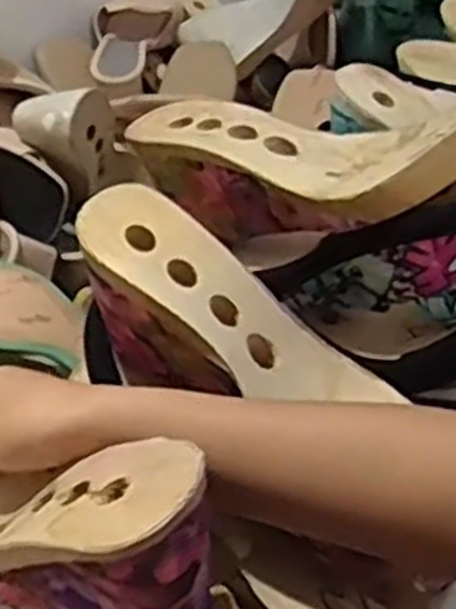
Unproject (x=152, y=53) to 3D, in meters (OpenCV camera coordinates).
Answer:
(-0.088, -0.294, 1.101)

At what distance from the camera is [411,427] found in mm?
378

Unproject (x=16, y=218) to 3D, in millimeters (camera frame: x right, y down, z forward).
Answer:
(-182, -75, 826)

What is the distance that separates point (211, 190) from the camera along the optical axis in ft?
1.920

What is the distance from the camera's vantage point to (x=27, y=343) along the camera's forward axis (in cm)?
73.6

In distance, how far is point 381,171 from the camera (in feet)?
1.742

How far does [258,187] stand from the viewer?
0.556 m

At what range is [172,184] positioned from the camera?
603mm

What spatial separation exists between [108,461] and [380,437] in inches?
4.66

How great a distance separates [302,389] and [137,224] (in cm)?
12.3

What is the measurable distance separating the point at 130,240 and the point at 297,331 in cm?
10.3

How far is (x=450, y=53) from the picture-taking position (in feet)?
2.690

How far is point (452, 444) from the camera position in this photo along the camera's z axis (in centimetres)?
37.0

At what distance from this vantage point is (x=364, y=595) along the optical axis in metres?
0.542

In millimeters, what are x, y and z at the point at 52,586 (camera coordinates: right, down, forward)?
(-73, 117, 405)

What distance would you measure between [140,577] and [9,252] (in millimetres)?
496
